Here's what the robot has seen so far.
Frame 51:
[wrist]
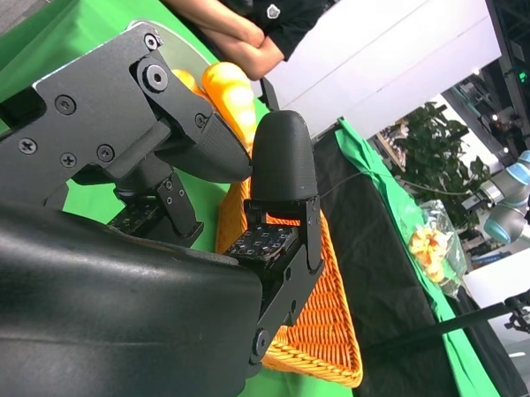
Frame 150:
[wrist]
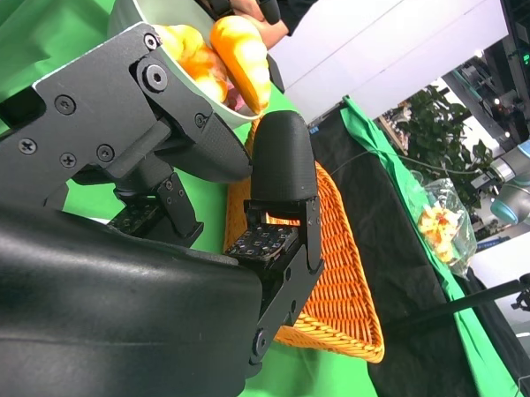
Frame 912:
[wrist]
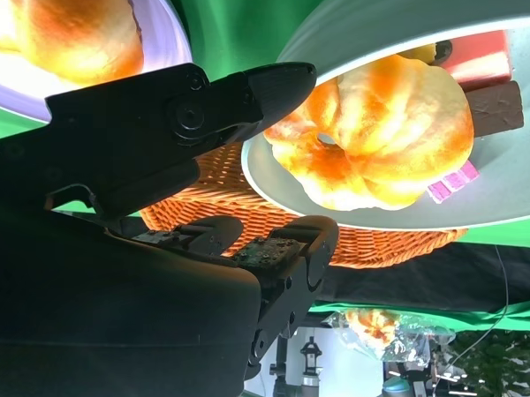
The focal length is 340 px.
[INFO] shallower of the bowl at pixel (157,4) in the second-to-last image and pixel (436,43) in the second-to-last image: The bowl at pixel (157,4) in the second-to-last image.
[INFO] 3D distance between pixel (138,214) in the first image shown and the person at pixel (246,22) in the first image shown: 96.1 cm.
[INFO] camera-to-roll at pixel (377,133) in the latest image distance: 15.7 cm.
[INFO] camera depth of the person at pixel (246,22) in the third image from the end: 95.1 cm.
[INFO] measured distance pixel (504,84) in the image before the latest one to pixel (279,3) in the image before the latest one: 535.4 cm.
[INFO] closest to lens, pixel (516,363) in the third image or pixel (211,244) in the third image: Pixel (211,244) in the third image.
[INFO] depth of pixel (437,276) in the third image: 86.8 cm.
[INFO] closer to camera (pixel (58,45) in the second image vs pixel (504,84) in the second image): Pixel (58,45) in the second image.
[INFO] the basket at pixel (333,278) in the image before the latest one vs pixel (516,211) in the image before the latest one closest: The basket at pixel (333,278) in the image before the latest one.
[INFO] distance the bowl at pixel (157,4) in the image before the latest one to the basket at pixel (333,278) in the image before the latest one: 39.0 cm.
